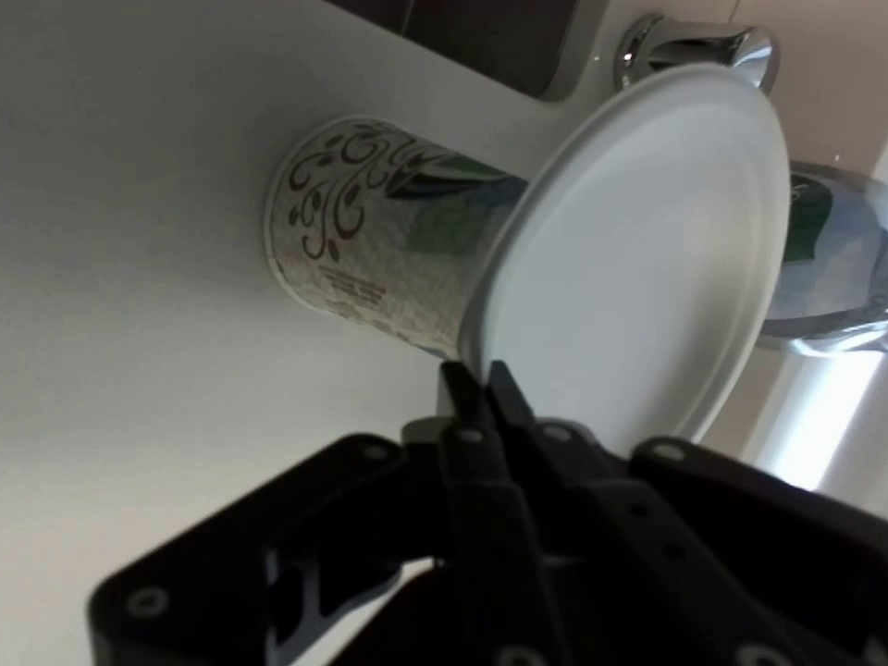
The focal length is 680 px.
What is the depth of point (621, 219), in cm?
18.2
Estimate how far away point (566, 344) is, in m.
0.20
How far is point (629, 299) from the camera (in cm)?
20.0
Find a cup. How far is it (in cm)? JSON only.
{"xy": [390, 209], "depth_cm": 21.9}
